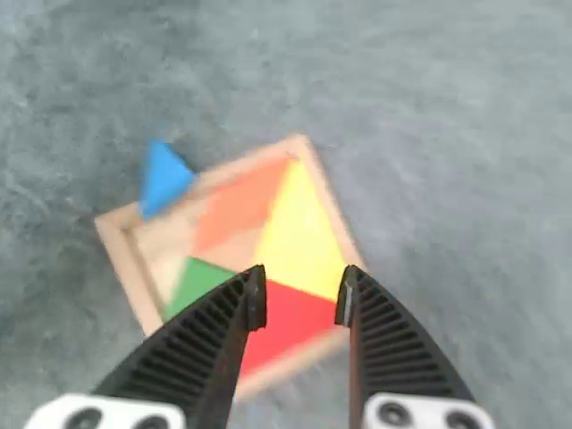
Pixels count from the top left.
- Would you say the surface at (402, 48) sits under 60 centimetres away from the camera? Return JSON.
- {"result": true}
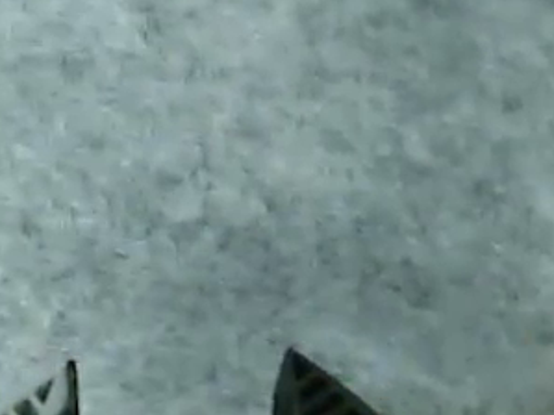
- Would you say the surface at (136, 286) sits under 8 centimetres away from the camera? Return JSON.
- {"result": false}
